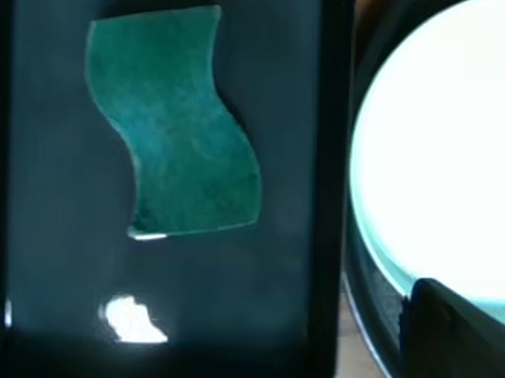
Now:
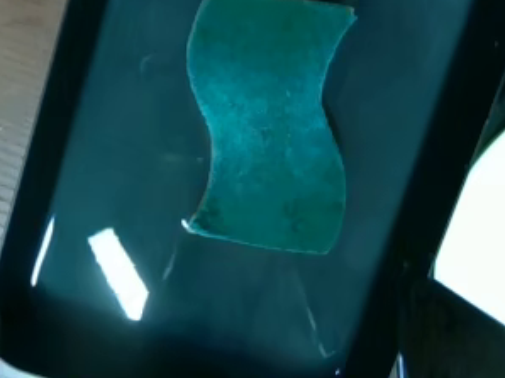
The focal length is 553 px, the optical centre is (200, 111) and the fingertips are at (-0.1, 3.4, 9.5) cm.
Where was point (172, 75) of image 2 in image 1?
[83, 104]
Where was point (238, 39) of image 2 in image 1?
[125, 58]
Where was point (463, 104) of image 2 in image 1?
[337, 62]
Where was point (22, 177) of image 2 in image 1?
out of view
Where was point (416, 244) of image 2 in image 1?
[332, 192]
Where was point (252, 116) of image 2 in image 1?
[156, 120]
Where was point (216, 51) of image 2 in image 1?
[110, 73]
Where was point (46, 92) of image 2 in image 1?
out of view
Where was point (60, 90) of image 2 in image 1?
out of view
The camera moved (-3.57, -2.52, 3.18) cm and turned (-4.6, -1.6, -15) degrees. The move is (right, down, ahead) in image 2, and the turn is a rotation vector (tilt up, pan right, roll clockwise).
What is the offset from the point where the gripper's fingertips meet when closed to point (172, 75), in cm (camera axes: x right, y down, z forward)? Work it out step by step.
Same point in image 1: (83, 104)
Lens distortion: small
Without the rotation = (83, 104) rotated by (4.6, 1.6, 15) degrees = (110, 32)
Shift in x = 110 - 172 = -62 px
Pixels from centre = 110 - 200 = -90 px
Depth = (focal length * move right - pixels from centre * move ahead) / shift = (553 * (-3.57) - (-90) * 3.18) / (-62) = (-1974.21 - (-286.2)) / (-62) = -1688.01 / (-62) = 27.2 cm
Right of the camera = (x - centre x) * depth / focal length = (172 - 200) * 27.2 / 553 = -1.4 cm
Down from the camera = (y - centre y) * depth / focal length = (75 - 111) * 27.2 / 553 = -1.8 cm
Offset = (right, down, depth) - fingertips = (-1.4, -1.8, 27.2) - (-0.1, 3.4, 9.5) = (-1.3, -5.2, 17.7) cm
Between the fingers? no
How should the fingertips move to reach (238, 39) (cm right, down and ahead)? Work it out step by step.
Same point in image 1: (125, 58)
Lens distortion: small
Without the rotation = (125, 58) rotated by (4.6, 1.6, 15) degrees = (162, -2)
Shift in x = 162 - 238 = -76 px
Pixels from centre = 162 - 200 = -38 px
Depth = (focal length * move right - pixels from centre * move ahead) / shift = (553 * (-3.57) - (-38) * 3.18) / (-76) = (-1974.21 - (-120.84)) / (-76) = -1853.37 / (-76) = 24.4 cm
Right of the camera = (x - centre x) * depth / focal length = (238 - 200) * 24.4 / 553 = 1.7 cm
Down from the camera = (y - centre y) * depth / focal length = (39 - 111) * 24.4 / 553 = -3.2 cm
Offset = (right, down, depth) - fingertips = (1.7, -3.2, 24.4) - (-0.1, 3.4, 9.5) = (1.8, -6.6, 14.9) cm
Between the fingers? no
